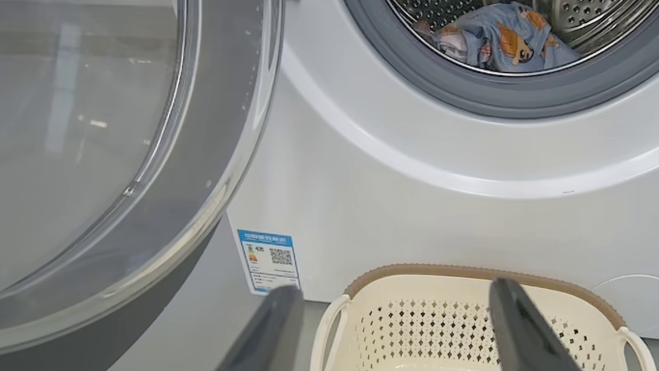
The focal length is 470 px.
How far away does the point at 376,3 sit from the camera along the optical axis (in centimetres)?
38.9

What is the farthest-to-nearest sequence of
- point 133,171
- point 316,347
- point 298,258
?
point 298,258 > point 316,347 > point 133,171

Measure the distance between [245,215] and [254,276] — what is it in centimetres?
10.4

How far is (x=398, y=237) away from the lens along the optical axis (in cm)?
50.6

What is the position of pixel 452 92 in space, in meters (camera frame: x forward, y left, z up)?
(0.413, -0.108, 0.082)

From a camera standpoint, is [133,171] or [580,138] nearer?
[133,171]

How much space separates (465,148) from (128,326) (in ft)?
1.02

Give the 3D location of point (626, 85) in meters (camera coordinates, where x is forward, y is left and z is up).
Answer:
(0.365, -0.247, 0.085)

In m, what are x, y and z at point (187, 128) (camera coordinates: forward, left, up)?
(0.293, 0.082, 0.032)

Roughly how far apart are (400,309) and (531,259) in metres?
0.15

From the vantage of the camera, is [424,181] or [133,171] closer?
[133,171]

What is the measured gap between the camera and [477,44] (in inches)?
19.39

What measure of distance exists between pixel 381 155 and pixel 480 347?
26.1cm

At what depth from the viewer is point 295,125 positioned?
1.498ft

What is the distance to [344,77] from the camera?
42.9 cm

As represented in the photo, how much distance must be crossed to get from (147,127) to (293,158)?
20.2 centimetres

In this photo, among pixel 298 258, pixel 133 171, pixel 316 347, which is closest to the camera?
pixel 133 171

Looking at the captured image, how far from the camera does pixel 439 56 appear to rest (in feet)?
1.40

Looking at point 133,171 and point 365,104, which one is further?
point 365,104

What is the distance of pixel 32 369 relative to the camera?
260 mm

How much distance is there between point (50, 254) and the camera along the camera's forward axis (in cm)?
25.2

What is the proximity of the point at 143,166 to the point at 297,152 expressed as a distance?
20.1cm

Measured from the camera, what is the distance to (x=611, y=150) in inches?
15.72
